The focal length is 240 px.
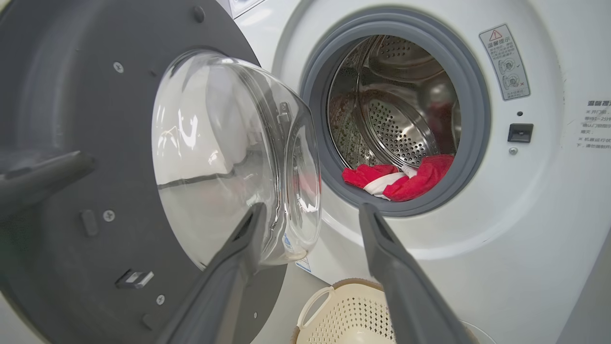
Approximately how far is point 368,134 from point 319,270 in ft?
1.57

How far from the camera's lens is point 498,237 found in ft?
1.01

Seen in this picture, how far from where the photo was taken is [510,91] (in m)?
0.25

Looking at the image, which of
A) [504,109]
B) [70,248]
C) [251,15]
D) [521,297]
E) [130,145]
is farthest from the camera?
[251,15]

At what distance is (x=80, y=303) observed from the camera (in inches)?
4.90

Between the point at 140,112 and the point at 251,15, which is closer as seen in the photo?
the point at 140,112

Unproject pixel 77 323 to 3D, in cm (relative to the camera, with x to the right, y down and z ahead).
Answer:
(-12.6, 7.5, 12.3)

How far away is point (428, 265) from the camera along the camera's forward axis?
0.41m

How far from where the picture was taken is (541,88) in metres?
0.23

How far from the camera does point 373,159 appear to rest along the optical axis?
774 mm

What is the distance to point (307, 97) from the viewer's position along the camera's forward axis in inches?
18.01

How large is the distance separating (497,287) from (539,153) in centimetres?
20.7

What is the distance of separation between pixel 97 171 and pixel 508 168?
0.41 m

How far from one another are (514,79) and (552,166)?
0.338ft

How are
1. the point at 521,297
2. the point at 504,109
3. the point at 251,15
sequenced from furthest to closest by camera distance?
the point at 251,15 > the point at 521,297 > the point at 504,109

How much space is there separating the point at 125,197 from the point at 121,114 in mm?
56

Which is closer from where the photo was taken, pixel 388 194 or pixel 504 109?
pixel 504 109

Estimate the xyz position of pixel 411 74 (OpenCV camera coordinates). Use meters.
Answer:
(0.292, -0.314, 0.636)

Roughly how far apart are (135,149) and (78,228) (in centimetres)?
6.0

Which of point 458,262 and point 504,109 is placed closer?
point 504,109

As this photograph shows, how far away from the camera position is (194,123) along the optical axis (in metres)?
0.19

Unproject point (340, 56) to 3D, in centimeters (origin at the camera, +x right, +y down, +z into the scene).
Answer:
(6.6, -24.6, 43.2)

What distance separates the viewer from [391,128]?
754mm
